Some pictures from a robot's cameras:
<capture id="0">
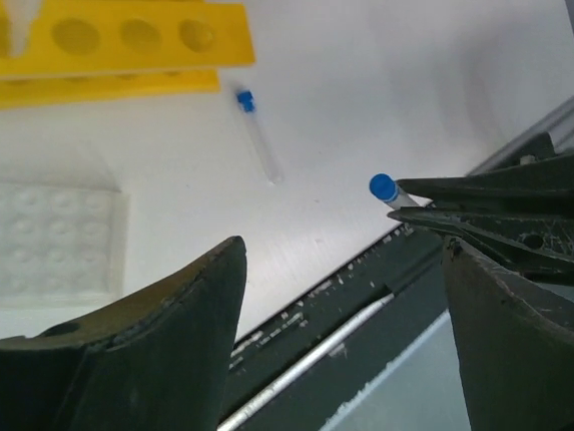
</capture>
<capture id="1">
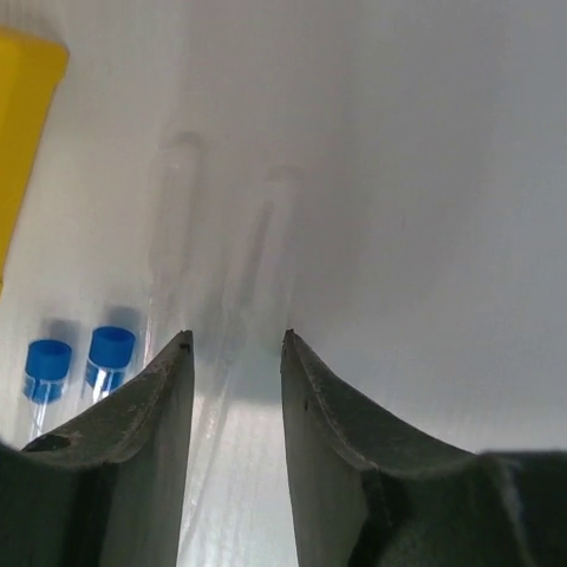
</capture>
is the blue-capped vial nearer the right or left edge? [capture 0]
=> right
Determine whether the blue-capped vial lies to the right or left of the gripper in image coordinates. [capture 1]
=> left
